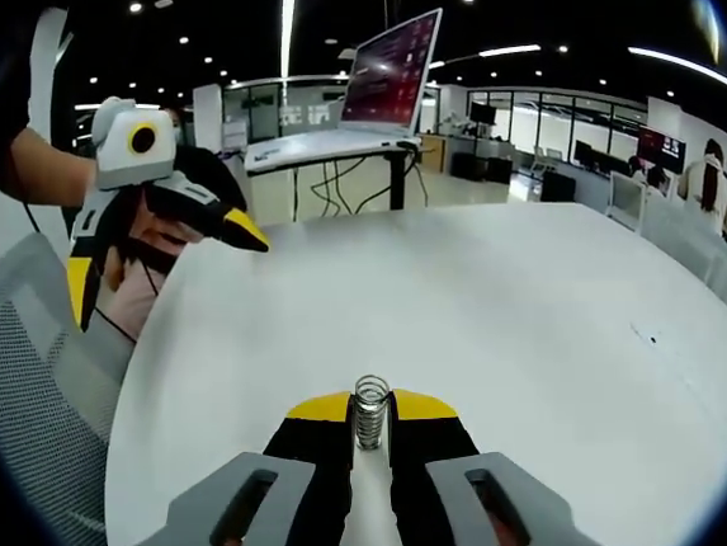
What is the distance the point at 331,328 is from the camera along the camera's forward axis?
0.820 feet

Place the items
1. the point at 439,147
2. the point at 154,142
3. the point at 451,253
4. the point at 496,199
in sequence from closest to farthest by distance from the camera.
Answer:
the point at 154,142
the point at 451,253
the point at 496,199
the point at 439,147

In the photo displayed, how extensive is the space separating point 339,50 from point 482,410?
19.571 feet

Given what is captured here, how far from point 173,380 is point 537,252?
1.744ft

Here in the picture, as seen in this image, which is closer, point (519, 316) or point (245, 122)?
point (519, 316)

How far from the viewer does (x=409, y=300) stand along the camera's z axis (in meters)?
0.287

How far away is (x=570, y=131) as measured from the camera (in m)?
3.482

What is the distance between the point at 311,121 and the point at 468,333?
5.776 metres

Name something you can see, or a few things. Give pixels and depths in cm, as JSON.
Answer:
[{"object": "coil", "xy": [373, 412], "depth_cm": 11.6}]

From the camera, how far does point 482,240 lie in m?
0.425

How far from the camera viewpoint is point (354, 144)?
357 millimetres

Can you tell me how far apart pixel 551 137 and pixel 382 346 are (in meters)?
5.941

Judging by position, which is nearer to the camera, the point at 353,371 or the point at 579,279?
the point at 353,371

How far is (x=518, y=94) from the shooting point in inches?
163.36

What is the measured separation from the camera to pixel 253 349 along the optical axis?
22.2 centimetres

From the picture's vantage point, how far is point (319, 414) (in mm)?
86

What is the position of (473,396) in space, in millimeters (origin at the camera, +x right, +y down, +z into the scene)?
(85, 94, 178)

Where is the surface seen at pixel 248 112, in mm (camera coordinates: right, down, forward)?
(-2424, -3391, 4568)
